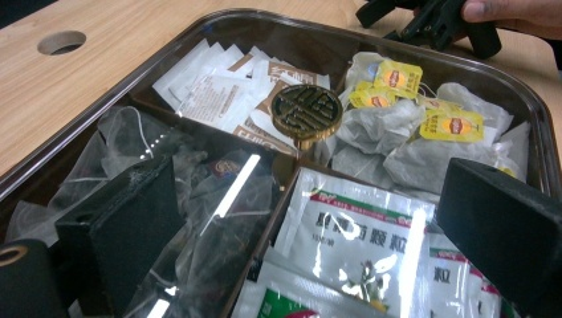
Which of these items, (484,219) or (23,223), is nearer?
(484,219)

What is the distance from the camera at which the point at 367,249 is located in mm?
133

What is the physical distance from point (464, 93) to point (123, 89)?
23.4cm

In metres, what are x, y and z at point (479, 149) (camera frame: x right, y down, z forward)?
(0.107, -0.006, 0.154)

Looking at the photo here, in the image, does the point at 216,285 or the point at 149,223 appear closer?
the point at 149,223

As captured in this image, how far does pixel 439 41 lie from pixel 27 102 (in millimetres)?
374

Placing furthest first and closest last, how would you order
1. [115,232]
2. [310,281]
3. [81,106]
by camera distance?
[81,106]
[310,281]
[115,232]

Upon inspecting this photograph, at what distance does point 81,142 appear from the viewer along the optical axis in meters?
0.162

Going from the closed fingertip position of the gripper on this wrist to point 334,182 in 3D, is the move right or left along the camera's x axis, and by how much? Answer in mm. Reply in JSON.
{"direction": "right", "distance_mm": 19}

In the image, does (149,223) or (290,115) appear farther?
(290,115)

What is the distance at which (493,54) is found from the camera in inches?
11.95

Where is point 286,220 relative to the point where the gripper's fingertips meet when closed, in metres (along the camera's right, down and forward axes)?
(-0.006, 0.025, 0.040)

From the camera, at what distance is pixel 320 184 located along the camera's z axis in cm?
15.6

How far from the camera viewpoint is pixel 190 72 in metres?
0.230

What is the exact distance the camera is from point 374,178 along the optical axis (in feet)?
0.594

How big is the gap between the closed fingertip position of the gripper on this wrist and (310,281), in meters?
0.043

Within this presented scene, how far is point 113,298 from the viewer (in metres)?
0.064

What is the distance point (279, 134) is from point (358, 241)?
0.091 meters

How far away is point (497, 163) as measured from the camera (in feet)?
0.527

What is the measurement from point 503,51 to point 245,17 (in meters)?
0.293

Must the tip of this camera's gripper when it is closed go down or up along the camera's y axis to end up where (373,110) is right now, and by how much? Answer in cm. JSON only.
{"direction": "up", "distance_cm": 3.8}

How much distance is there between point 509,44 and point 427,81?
0.209 meters

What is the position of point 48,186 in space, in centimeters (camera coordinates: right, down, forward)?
(-12.4, 1.4, 15.2)

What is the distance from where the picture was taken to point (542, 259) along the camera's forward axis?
0.206 ft

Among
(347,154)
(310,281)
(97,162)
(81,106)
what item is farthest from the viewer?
(81,106)

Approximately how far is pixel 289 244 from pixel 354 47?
0.545 feet

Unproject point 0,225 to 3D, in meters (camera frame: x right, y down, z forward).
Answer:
(-0.130, 0.031, 0.133)
